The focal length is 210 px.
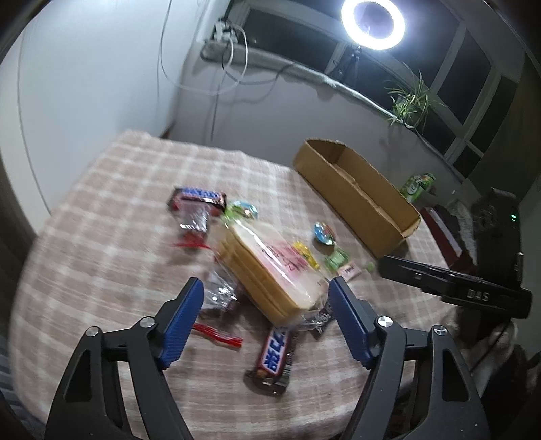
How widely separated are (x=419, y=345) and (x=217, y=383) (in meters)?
0.148

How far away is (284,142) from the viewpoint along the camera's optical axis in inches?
29.04

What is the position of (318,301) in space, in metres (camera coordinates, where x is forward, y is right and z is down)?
(0.157, 0.042, 0.062)

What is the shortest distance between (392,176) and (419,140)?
0.236 metres

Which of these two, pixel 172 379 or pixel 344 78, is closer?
pixel 172 379

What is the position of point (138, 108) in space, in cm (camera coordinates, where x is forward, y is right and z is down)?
(34.1, -28.1, -25.6)

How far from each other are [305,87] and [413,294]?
66.7cm

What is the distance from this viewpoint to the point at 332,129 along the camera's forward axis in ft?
2.286

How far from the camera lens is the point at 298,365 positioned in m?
0.160

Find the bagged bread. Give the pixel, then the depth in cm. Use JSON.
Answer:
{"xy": [267, 267], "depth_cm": 16.0}

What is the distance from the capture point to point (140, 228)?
19.9 cm

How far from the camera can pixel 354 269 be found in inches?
10.47

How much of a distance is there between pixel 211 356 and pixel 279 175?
299mm

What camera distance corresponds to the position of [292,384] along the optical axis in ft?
0.475

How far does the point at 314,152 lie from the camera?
1.109 feet

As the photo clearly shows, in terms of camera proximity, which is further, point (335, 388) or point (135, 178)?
point (135, 178)

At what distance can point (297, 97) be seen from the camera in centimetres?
61.1

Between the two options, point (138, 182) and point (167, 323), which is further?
point (138, 182)
